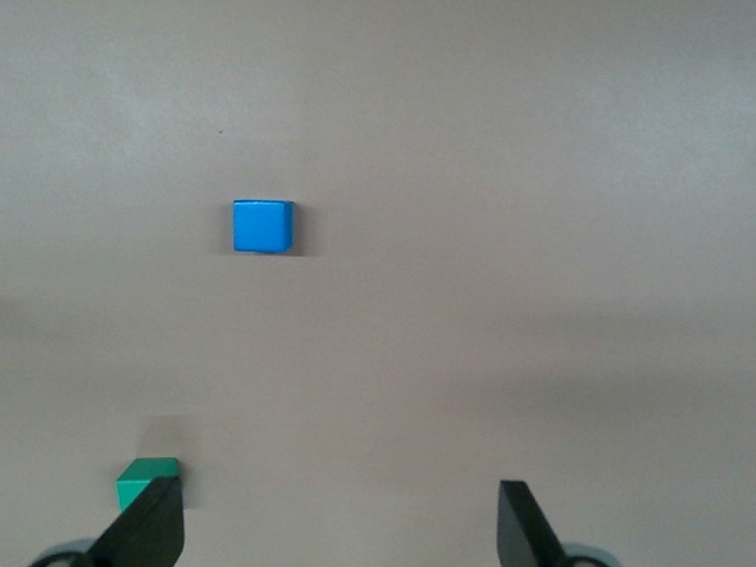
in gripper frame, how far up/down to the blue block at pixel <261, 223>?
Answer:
up 0.090 metres
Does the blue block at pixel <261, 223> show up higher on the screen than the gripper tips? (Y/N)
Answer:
Y
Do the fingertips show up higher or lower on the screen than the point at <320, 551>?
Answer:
higher
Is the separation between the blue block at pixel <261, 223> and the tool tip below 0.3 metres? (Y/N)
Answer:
N
